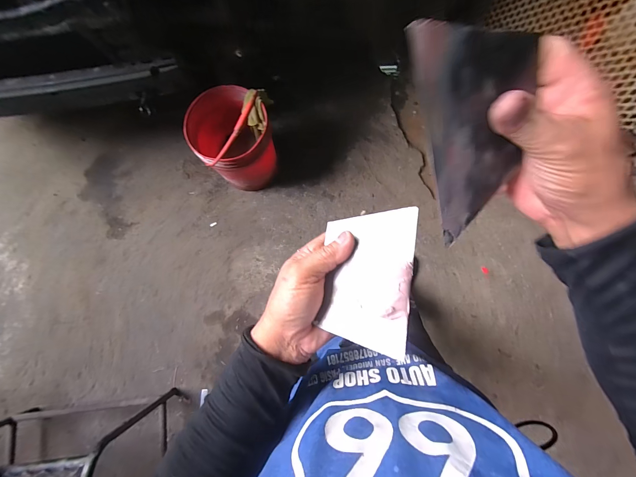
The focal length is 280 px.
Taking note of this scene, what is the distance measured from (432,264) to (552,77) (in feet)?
3.889

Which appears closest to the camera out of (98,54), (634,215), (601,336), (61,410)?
(634,215)

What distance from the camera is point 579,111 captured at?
17.8cm

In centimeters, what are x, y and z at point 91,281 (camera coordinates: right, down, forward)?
(-105.9, 20.0, 131.0)

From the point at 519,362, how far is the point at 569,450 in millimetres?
333

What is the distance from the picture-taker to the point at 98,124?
4.564 feet

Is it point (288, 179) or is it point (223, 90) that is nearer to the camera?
point (223, 90)

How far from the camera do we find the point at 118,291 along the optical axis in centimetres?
130.1

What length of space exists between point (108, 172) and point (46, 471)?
123.4 centimetres

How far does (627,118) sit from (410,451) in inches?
59.75

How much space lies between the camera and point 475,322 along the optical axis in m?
1.232

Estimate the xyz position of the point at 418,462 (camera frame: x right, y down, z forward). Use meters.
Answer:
(0.066, 0.147, 0.185)

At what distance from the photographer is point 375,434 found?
21.3 centimetres

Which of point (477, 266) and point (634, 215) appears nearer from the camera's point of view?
point (634, 215)

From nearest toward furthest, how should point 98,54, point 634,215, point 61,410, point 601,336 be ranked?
1. point 634,215
2. point 601,336
3. point 98,54
4. point 61,410

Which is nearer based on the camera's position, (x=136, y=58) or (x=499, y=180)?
(x=499, y=180)

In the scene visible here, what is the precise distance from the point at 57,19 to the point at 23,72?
18.04 inches

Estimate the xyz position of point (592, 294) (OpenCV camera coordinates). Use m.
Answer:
(0.210, 0.043, 0.216)

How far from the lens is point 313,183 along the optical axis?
1.380 metres

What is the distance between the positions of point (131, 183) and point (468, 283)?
171.3cm

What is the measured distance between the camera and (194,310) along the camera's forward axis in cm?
123.7

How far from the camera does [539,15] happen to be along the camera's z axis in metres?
1.215

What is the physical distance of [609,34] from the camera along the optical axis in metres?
1.039
